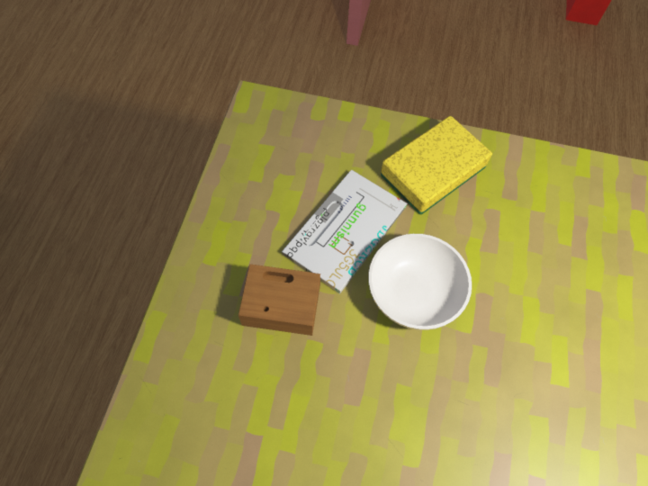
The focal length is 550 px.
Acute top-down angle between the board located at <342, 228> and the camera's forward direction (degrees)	34 degrees
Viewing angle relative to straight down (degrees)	26 degrees
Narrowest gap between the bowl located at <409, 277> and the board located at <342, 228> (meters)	0.019 m
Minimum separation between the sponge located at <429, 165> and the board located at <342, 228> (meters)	0.005 m
